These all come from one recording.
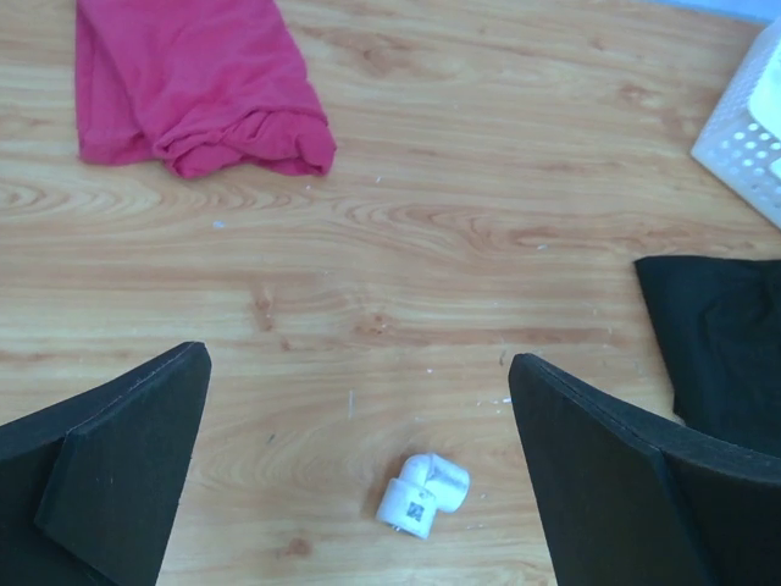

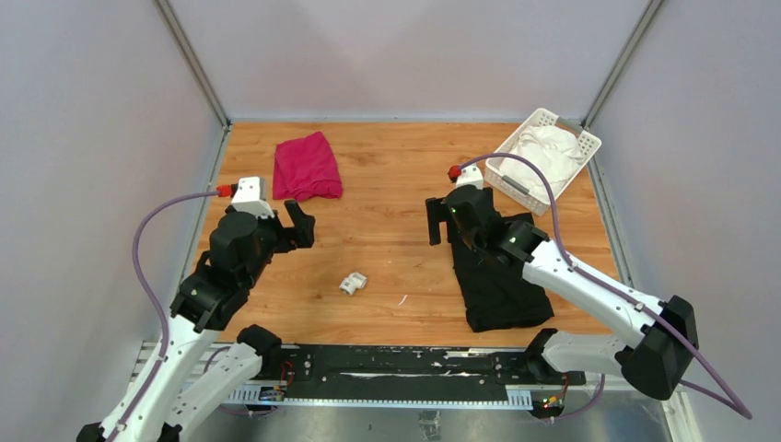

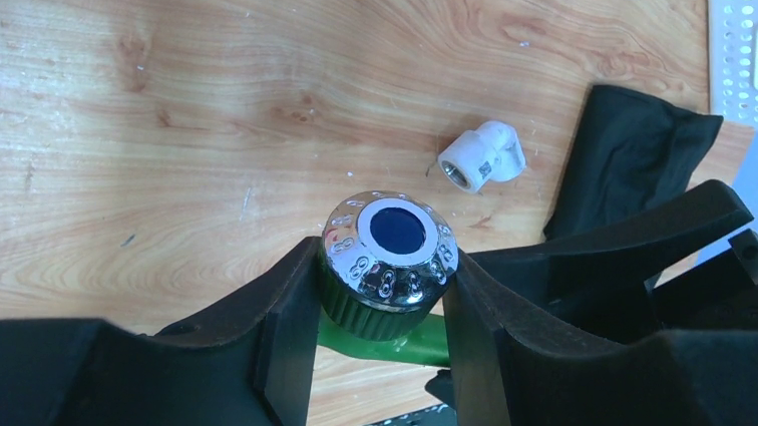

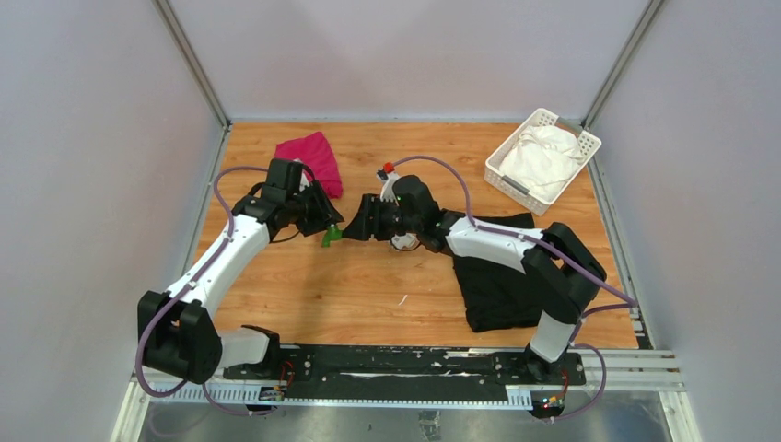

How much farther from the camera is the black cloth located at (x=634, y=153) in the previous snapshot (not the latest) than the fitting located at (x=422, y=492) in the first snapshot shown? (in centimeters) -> 8.9 cm
